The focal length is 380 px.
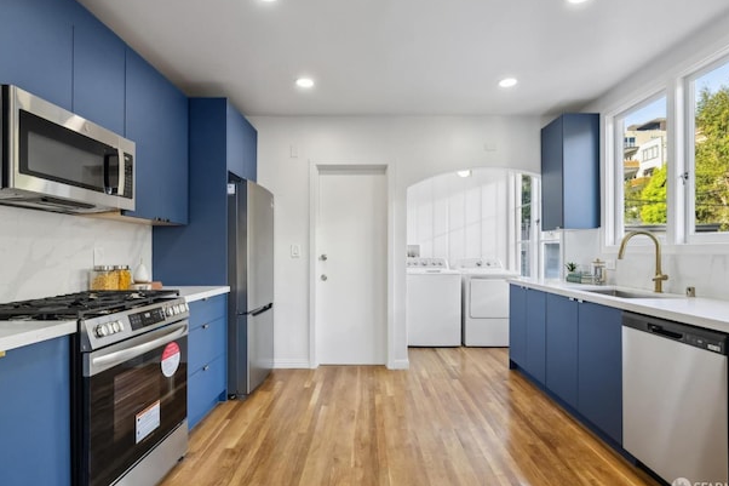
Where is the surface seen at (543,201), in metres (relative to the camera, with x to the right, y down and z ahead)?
(1.76, -0.41, 3.72)

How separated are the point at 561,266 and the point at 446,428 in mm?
2201

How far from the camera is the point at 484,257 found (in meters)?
5.41

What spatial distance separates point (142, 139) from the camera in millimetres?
2334

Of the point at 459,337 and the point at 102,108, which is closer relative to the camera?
the point at 102,108

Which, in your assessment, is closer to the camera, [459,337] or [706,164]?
[706,164]

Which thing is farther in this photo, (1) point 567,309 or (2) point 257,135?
(2) point 257,135

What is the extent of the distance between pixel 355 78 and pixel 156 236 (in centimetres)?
196

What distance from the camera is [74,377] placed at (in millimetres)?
1415

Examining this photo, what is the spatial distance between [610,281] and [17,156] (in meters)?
3.78

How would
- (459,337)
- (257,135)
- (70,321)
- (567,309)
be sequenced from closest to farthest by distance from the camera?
(70,321), (567,309), (257,135), (459,337)

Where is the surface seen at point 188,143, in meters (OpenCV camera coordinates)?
(-1.36, -0.77, 2.93)

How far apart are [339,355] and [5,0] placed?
336 cm

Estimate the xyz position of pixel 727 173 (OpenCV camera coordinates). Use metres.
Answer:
(2.12, -0.40, 2.21)

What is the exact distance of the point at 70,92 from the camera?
1790mm

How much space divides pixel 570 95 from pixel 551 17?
4.40 ft

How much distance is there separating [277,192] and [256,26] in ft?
5.66

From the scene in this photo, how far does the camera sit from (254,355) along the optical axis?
10.2ft

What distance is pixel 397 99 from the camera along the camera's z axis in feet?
11.0

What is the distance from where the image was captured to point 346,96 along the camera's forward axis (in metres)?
3.27

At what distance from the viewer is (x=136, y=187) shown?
229cm

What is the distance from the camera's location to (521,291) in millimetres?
3429

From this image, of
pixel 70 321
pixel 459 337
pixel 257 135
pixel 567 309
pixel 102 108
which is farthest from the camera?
pixel 459 337
